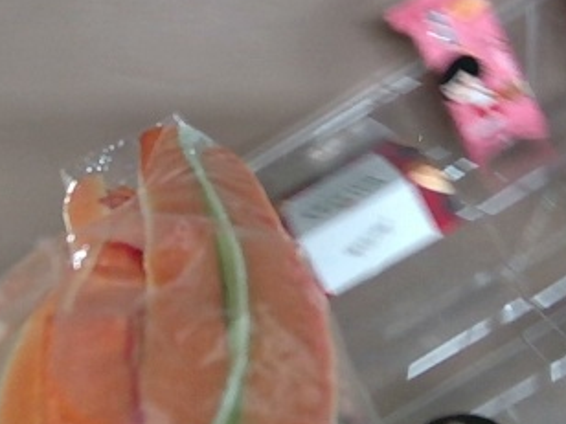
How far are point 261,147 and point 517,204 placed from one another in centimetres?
19.5

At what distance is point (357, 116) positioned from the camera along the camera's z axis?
0.511 meters

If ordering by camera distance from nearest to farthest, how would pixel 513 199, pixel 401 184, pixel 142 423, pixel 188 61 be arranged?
pixel 142 423
pixel 401 184
pixel 188 61
pixel 513 199

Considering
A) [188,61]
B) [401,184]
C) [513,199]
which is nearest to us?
[401,184]

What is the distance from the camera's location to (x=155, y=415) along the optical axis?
9.9cm

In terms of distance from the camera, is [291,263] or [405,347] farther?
[405,347]

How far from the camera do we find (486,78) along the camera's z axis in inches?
17.57

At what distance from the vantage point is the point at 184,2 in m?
0.483

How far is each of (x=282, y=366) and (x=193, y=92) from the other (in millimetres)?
414

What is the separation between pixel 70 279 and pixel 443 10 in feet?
1.234

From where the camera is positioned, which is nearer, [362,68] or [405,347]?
[362,68]

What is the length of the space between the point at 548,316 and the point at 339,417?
49.7 cm

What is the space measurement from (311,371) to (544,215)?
0.477 meters

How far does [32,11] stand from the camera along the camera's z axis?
475 millimetres

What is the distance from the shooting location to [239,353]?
10.4 cm

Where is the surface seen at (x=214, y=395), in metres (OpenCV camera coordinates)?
(-0.010, 0.025, 0.101)

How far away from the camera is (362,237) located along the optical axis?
423 mm

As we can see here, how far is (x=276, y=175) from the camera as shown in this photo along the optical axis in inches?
20.26

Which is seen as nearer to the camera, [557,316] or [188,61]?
[188,61]

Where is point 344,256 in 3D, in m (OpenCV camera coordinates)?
(0.035, 0.025, 0.425)

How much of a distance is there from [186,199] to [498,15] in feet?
1.438

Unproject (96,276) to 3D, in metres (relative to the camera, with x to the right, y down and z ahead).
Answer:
(-0.030, 0.010, 0.113)

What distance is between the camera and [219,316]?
10.7 cm
